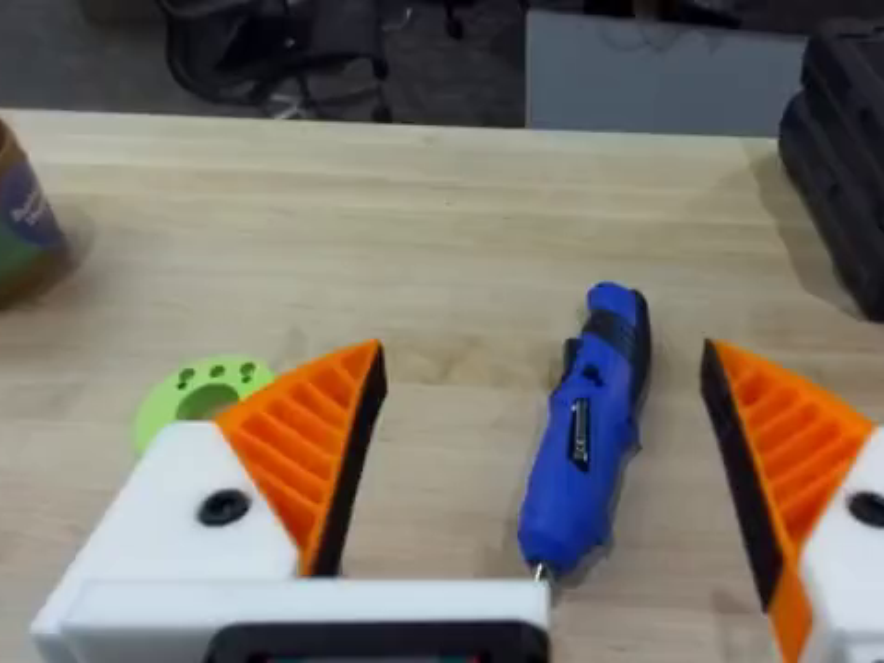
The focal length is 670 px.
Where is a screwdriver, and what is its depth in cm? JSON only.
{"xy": [595, 398], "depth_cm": 40.1}
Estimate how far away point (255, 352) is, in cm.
47.5
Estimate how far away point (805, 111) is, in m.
0.58
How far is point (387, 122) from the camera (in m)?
2.21
